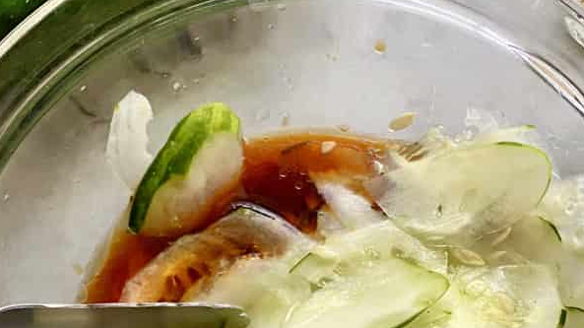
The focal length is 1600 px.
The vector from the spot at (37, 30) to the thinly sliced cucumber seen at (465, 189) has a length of 14.1 cm.
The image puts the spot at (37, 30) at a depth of 49.3 cm.
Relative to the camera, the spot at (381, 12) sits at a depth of 52.3 cm.
